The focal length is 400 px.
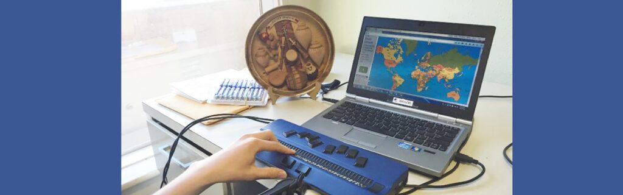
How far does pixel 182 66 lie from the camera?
1.50 metres

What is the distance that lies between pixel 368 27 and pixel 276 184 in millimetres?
536

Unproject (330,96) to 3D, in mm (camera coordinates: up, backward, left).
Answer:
(3, -1226, -59)

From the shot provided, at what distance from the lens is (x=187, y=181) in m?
0.74

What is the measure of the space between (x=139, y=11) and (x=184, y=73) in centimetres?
31

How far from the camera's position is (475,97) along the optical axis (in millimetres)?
906

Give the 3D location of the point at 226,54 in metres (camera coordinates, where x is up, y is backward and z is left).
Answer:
(0.18, -1.63, 0.35)

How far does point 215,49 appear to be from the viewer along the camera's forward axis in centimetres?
158

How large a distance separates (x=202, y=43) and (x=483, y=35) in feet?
3.36

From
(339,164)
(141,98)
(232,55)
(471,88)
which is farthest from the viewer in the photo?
(232,55)

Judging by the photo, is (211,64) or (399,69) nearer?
(399,69)

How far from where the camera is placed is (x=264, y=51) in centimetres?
115

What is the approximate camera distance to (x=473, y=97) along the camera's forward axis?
91 centimetres

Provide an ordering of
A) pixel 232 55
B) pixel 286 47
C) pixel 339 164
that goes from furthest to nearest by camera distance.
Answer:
pixel 232 55 → pixel 286 47 → pixel 339 164

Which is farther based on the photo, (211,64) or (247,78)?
(211,64)

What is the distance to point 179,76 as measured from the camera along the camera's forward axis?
150 cm

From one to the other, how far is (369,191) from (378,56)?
46 centimetres

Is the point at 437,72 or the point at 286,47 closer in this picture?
the point at 437,72

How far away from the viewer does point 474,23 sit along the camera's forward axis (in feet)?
4.25

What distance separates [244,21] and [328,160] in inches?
39.8

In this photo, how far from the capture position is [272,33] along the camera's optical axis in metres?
1.14

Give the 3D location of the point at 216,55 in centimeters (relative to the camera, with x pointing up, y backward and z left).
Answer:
(17, -160, 38)

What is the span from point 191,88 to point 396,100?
622 millimetres
